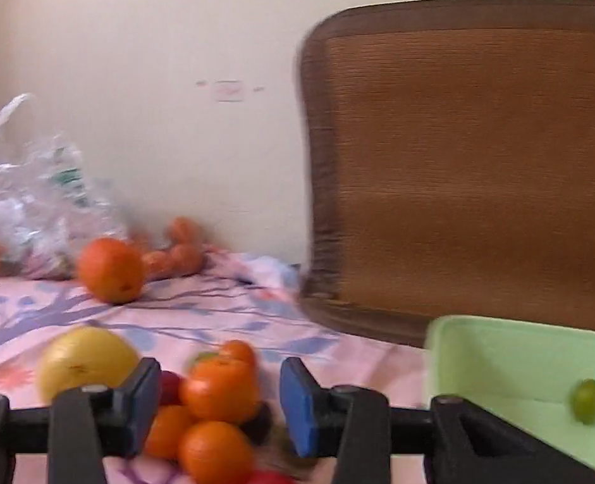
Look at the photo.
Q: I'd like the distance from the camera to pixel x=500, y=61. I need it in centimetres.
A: 39.5 cm.
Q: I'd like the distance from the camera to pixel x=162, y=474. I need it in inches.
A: 8.3 in.
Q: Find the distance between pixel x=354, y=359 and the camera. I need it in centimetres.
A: 35.3 cm.
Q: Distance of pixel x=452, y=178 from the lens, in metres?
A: 0.439 m.
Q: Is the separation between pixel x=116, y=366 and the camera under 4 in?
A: No.
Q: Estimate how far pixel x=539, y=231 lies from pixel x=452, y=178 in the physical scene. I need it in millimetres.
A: 100 mm.
